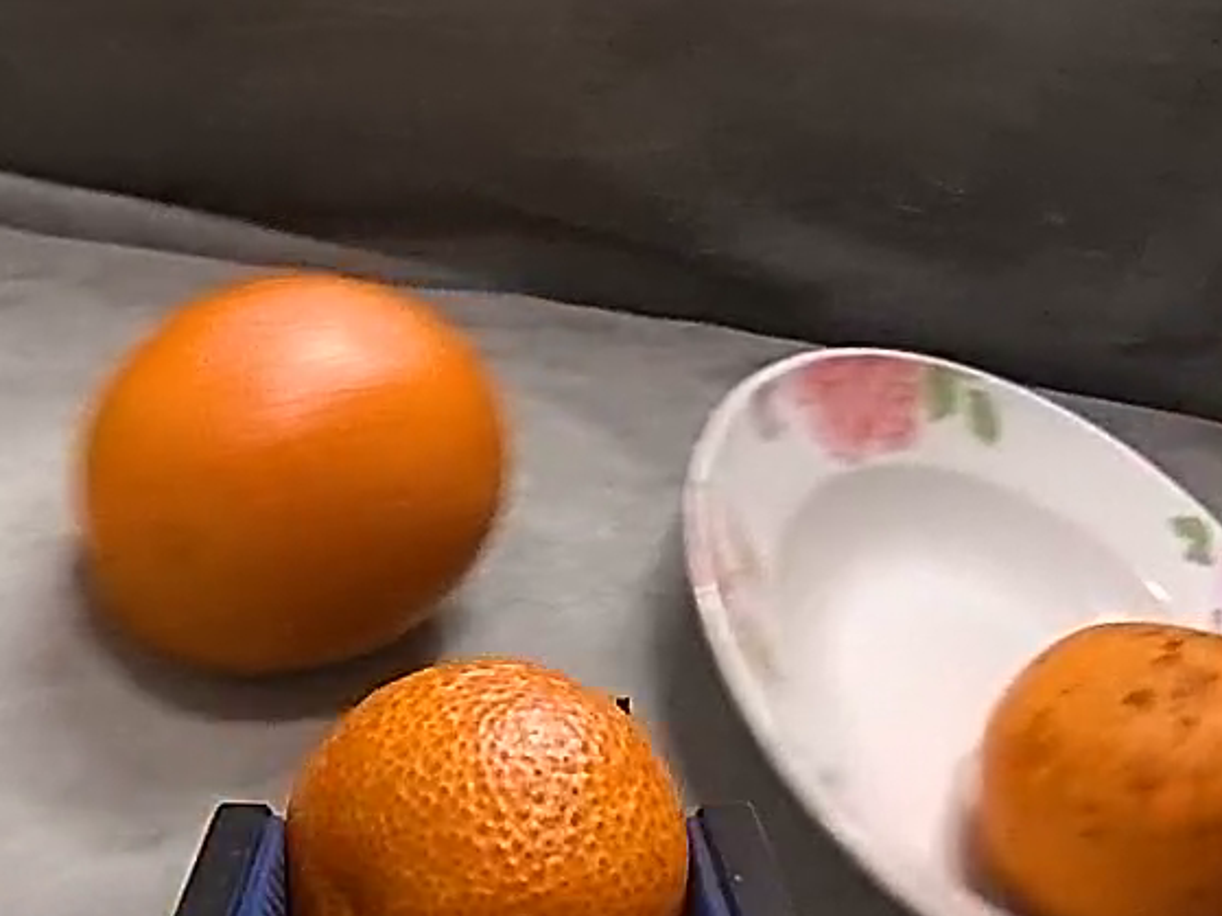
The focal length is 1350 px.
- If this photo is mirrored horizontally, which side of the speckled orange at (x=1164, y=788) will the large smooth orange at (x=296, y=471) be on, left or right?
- Right.
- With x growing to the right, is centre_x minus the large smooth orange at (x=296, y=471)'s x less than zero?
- No.
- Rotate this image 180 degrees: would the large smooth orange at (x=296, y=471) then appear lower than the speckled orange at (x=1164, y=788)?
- Yes.
